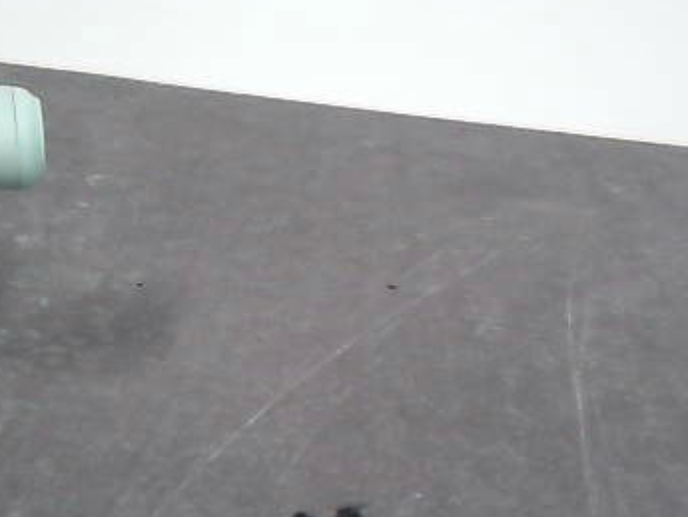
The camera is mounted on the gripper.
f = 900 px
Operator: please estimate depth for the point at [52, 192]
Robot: 512 mm
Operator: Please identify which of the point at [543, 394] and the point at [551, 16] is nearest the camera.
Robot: The point at [543, 394]
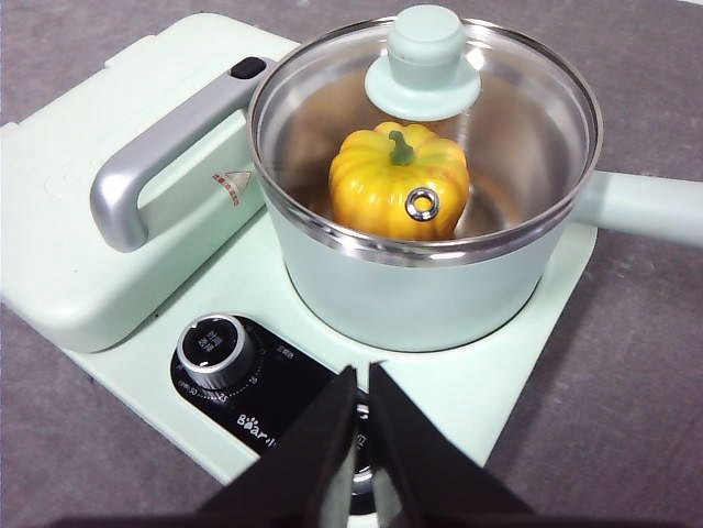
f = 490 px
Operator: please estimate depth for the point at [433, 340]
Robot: 250 mm
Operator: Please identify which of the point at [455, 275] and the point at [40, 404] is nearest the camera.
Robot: The point at [455, 275]
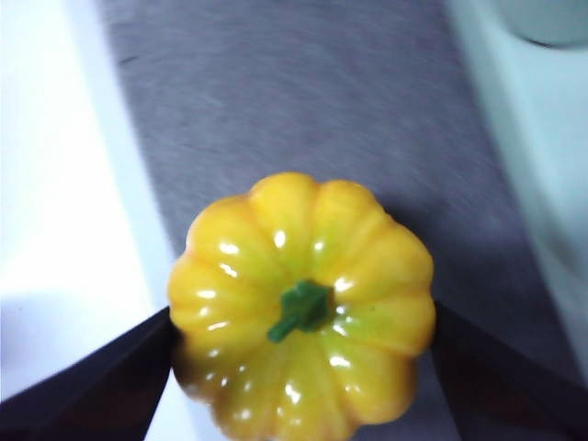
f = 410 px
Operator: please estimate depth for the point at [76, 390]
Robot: 78 mm
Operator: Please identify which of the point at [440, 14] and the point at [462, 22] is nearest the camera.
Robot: The point at [462, 22]
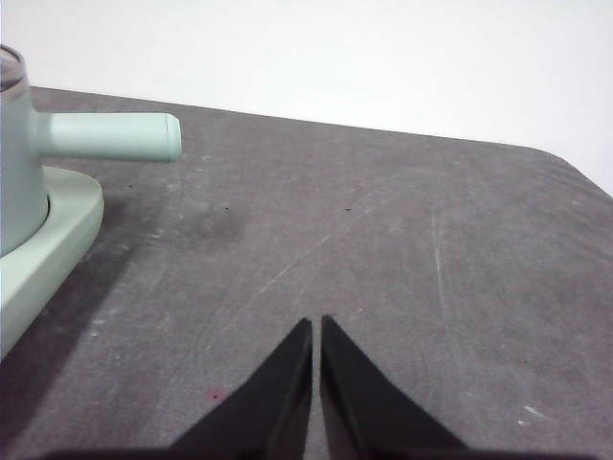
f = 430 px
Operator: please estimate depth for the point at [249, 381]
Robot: 86 mm
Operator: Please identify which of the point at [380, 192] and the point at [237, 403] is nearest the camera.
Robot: The point at [237, 403]
